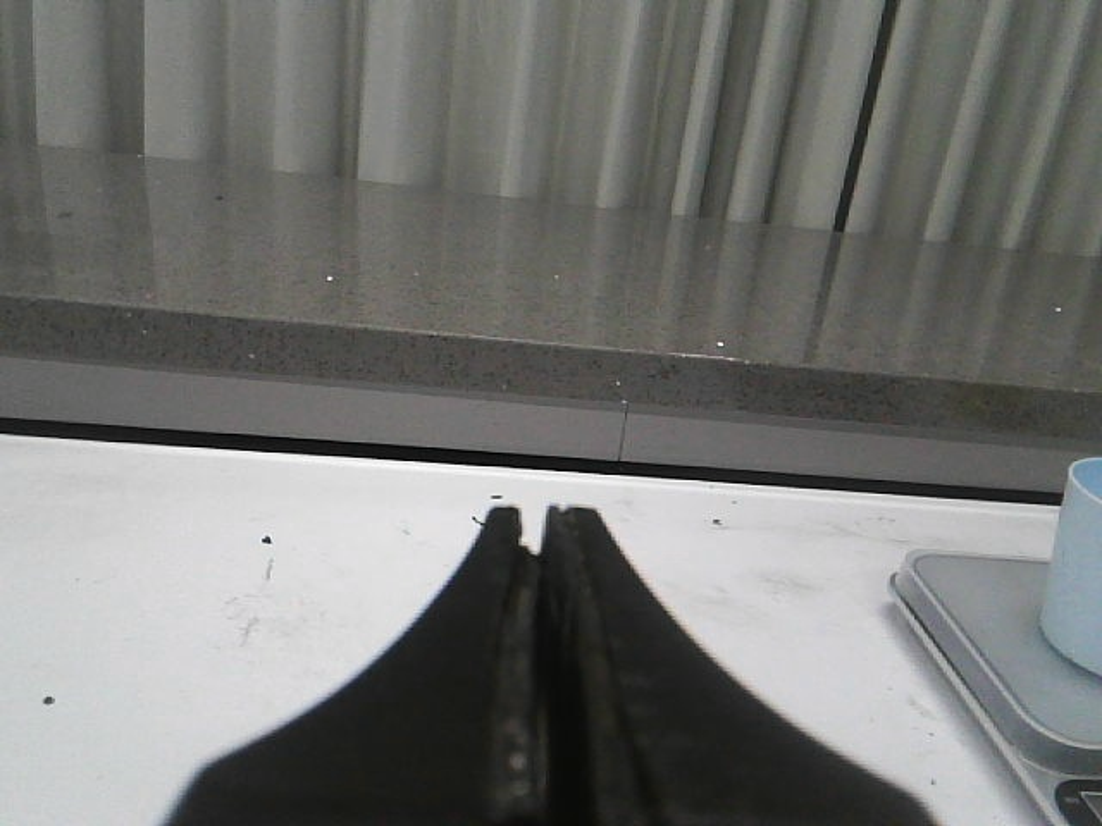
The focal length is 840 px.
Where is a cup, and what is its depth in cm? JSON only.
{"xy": [1073, 589], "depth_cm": 38.5}
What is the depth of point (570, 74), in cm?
117.2
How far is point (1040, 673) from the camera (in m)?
0.38
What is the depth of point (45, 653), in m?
0.38
